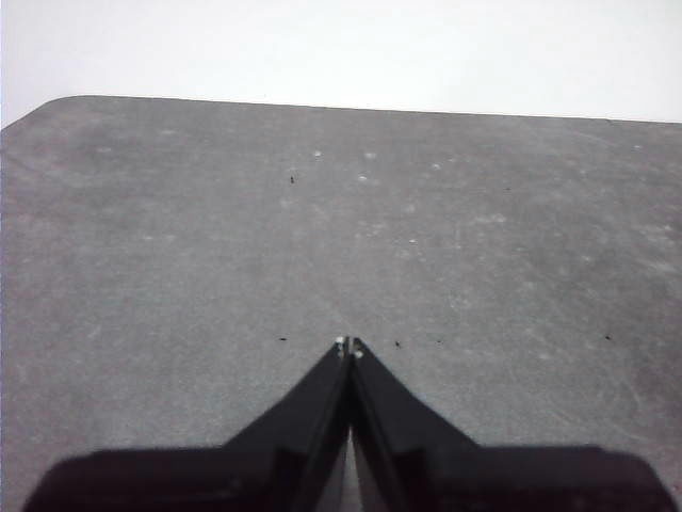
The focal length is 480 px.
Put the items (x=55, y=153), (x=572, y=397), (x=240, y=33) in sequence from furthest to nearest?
(x=240, y=33), (x=55, y=153), (x=572, y=397)

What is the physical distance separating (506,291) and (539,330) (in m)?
0.04

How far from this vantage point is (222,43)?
704 mm

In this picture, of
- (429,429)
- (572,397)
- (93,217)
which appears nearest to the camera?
(429,429)

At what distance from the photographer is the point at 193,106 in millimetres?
713

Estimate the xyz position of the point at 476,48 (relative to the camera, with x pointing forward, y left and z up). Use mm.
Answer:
(726, -191, 311)

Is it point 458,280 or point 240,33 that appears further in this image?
point 240,33

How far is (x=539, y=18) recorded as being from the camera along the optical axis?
0.71 m

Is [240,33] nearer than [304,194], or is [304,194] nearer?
[304,194]

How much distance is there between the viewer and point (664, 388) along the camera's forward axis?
11.68 inches

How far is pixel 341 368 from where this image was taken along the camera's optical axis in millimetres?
111

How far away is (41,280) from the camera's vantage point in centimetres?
34.6

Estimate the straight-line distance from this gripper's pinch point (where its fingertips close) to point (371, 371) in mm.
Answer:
24

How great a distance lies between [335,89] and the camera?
2.446 feet

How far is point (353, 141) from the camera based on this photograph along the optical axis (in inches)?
24.84

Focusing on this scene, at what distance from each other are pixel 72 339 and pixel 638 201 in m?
0.55

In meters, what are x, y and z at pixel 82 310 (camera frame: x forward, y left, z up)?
(0.320, 0.175, -0.036)

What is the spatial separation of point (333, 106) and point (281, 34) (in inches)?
4.92

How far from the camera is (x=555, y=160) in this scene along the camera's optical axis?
62.3 centimetres

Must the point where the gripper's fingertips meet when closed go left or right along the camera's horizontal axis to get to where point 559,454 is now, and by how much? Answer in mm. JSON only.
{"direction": "right", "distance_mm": 25}

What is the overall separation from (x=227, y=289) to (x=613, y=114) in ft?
2.39

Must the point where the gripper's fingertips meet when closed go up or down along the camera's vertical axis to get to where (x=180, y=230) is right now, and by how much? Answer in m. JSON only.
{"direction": "up", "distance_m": 0.049}

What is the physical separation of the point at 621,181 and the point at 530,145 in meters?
0.13

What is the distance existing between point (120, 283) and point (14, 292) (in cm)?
6.7

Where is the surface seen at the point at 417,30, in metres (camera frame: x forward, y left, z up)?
(0.708, -0.099, 0.330)

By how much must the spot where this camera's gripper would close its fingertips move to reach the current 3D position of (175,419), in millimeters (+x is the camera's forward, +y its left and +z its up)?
(122, 91, -58)

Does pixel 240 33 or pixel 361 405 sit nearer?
pixel 361 405
